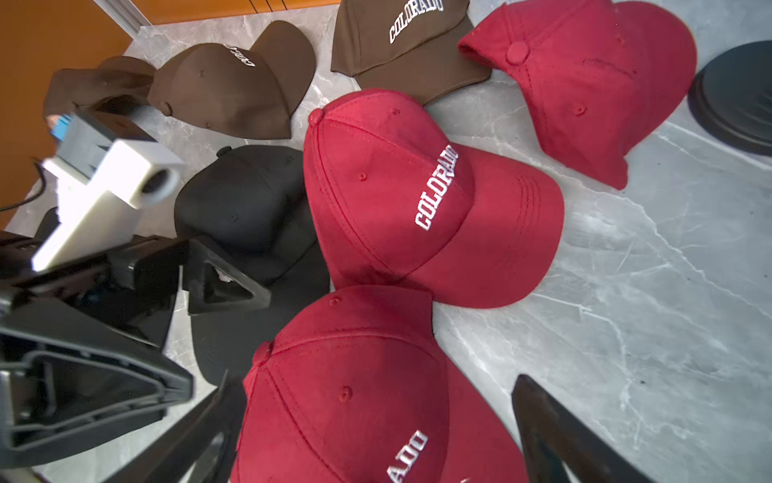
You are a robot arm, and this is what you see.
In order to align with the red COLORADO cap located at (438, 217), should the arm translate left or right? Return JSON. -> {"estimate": "right"}
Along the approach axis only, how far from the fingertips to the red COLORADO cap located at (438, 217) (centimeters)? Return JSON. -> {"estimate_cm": 15}
